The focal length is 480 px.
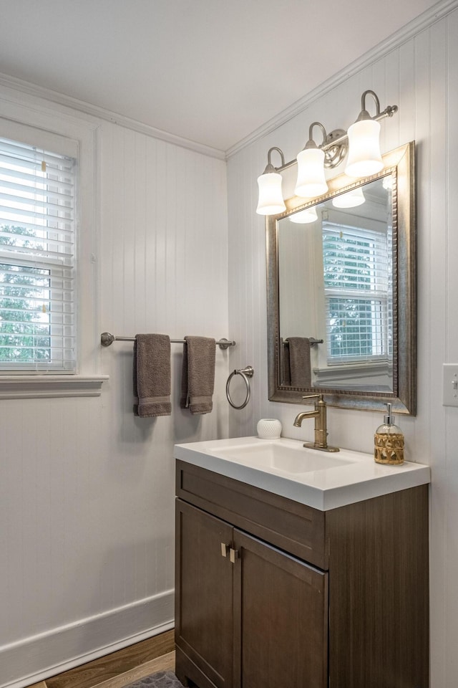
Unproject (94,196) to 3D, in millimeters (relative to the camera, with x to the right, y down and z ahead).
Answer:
(-579, -634, 2043)

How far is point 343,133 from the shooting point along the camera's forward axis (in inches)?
70.9

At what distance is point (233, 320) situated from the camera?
7.93 ft

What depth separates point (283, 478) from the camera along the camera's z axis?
1.33 m

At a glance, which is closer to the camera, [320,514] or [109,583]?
[320,514]

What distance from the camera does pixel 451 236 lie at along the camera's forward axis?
145 centimetres

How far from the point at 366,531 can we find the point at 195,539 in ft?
2.28

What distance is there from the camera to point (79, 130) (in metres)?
2.02

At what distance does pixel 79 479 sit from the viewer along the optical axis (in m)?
1.97

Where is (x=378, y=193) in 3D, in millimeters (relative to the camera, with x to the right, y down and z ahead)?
(519, -524, 1655)

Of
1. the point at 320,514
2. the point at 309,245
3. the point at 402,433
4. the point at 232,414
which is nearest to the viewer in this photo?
the point at 320,514

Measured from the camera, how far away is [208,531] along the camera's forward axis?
5.46 feet

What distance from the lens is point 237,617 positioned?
151 cm

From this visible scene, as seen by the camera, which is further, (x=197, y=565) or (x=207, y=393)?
(x=207, y=393)

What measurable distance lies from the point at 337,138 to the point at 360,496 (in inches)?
51.1

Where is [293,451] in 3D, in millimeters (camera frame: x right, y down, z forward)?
(248, 414, 1843)

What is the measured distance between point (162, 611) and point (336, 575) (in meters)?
1.26

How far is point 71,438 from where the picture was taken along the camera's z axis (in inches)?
77.0

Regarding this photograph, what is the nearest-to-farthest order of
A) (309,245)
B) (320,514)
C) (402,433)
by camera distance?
(320,514) → (402,433) → (309,245)

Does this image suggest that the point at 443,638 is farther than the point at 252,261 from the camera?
No

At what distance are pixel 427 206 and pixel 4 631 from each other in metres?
2.12

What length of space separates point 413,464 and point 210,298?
128 cm

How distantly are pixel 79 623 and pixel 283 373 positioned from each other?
4.34ft
